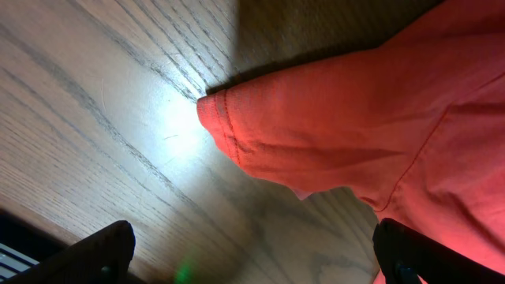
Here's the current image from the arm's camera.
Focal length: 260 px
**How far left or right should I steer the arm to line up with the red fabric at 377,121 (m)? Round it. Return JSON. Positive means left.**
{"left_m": -0.08}

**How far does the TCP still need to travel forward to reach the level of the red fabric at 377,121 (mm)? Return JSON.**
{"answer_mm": 78}

